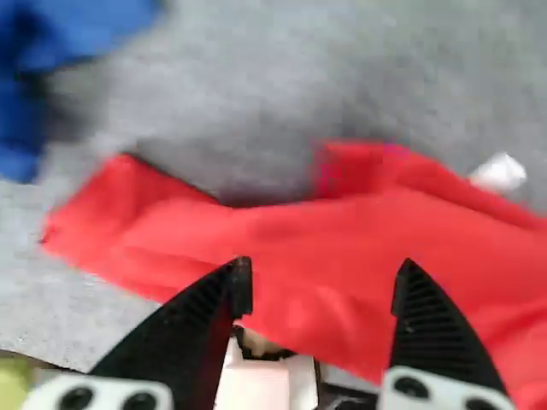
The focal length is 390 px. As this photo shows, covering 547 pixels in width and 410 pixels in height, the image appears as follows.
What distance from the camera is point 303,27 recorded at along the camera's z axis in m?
0.13

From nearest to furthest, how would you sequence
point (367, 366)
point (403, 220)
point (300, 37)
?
1. point (300, 37)
2. point (403, 220)
3. point (367, 366)

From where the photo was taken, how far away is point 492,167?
162 millimetres

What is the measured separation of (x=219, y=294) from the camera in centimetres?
11.4

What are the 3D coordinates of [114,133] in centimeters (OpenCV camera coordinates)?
(-6.0, -2.7, 15.7)

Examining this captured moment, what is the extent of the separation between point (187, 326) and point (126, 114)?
0.09 meters

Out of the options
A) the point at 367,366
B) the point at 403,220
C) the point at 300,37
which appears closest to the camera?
the point at 300,37

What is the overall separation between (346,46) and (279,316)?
5.68 inches

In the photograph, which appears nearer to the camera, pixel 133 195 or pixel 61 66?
pixel 61 66

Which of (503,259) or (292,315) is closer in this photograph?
(503,259)

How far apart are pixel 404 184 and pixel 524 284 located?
0.08m

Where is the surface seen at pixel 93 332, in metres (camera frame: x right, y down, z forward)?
(-0.111, 0.086, 0.253)

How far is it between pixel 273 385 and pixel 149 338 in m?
0.16

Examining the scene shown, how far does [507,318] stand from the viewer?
0.630ft

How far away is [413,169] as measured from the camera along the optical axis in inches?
6.26

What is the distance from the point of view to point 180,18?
129 millimetres

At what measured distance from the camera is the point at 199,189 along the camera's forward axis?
175mm

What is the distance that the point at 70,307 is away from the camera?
9.25 inches

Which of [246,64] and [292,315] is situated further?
[292,315]

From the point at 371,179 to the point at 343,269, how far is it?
4.7cm

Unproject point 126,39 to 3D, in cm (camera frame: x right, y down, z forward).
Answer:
(-4.7, -5.5, 13.4)

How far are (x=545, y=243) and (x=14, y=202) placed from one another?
0.782 ft

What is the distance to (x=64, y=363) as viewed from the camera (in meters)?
0.28
